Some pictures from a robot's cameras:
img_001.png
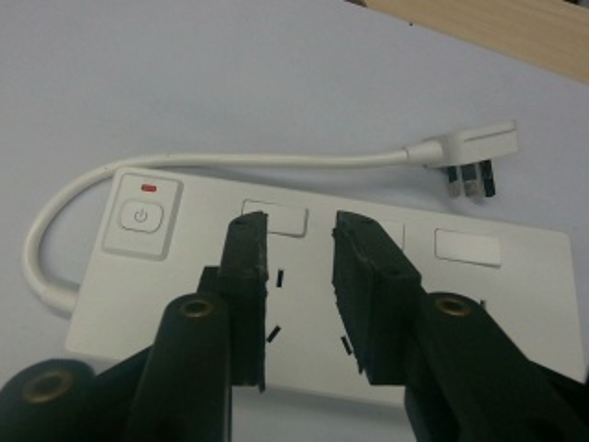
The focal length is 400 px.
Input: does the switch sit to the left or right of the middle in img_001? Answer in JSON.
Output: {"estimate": "right"}
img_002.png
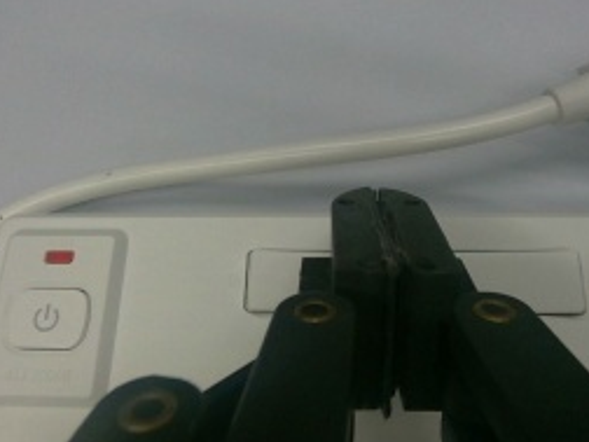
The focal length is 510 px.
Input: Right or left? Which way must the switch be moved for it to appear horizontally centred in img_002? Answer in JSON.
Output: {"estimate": "right"}
